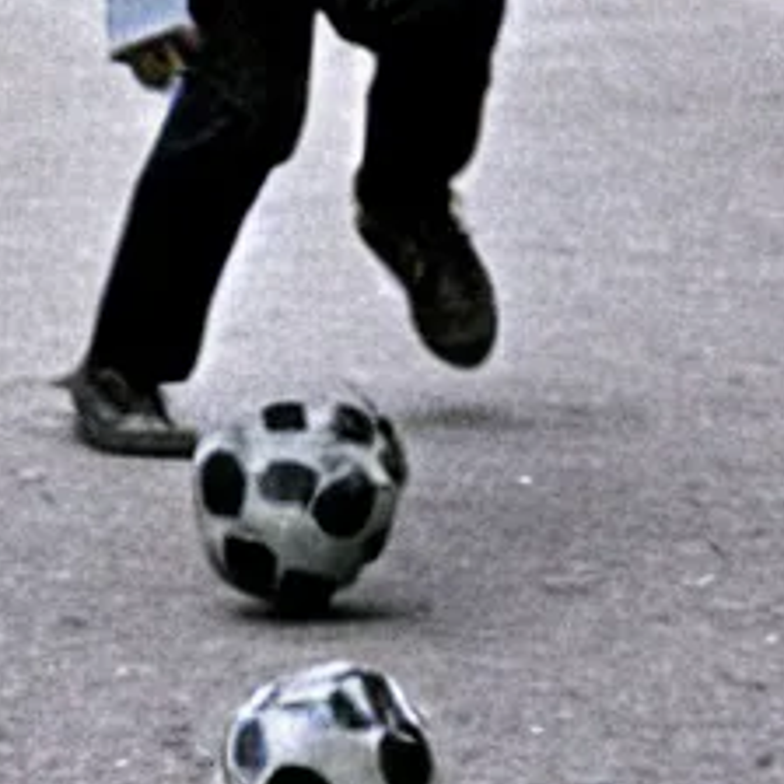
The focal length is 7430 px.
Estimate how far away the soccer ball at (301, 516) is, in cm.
857.2
